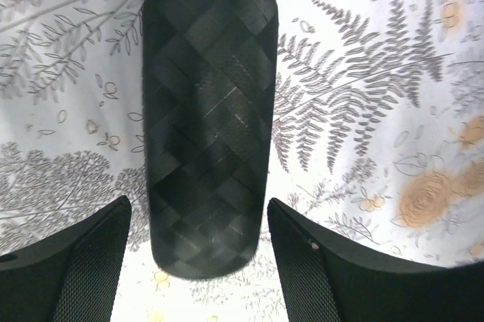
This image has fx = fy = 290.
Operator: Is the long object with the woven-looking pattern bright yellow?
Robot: No, it's black
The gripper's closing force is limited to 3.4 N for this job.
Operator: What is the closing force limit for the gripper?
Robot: 3.4 N
Operator: Please estimate how far the closed black case located at (207,122) lies ahead of the gripper tips along its pointing axis. Report lengths in mm. Answer in a sentence.
Robot: The forward offset of the closed black case located at (207,122) from the gripper's fingertips along the gripper's pointing direction is 15 mm.
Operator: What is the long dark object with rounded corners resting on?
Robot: A light, plant-patterned surface
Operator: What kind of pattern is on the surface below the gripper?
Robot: Ferns, leaves and other plants
